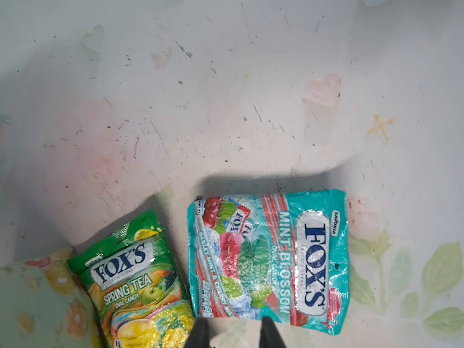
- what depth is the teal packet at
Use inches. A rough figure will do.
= 11
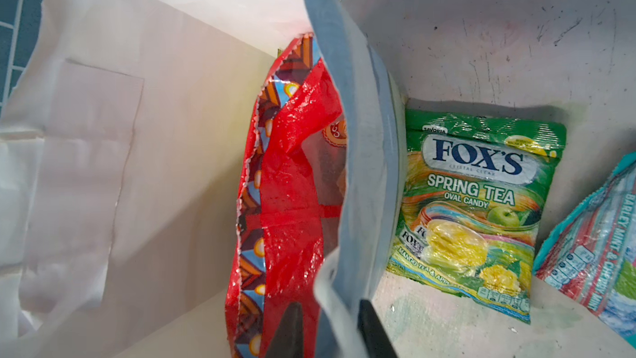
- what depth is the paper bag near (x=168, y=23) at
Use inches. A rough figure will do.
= 6
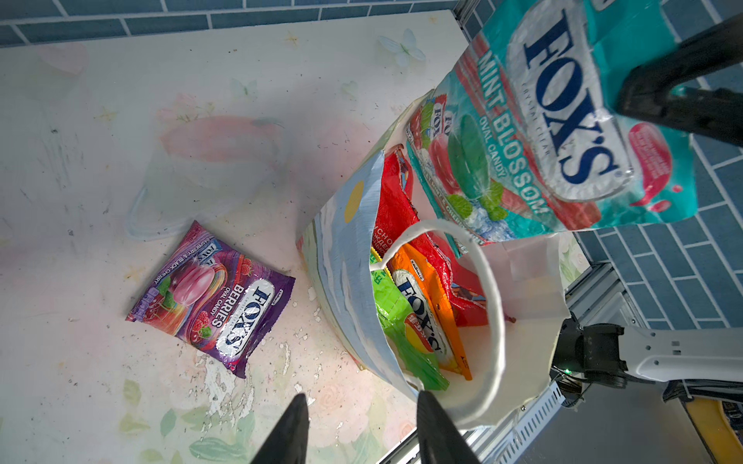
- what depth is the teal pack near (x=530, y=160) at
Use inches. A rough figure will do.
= 6
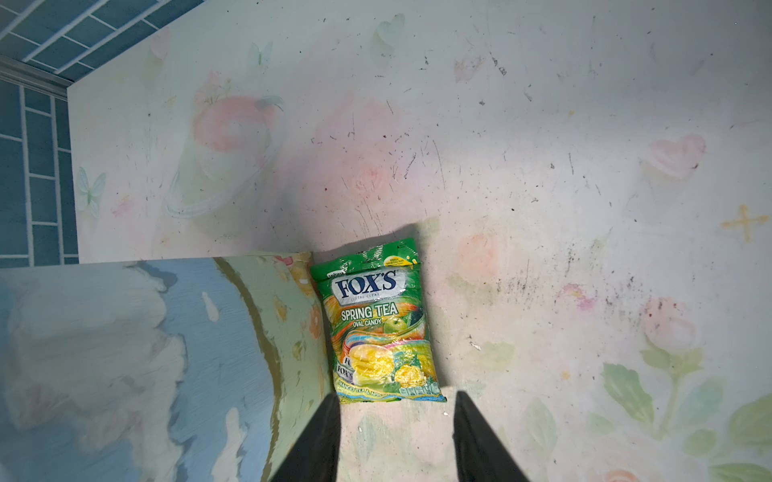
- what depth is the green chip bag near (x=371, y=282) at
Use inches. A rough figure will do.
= 12
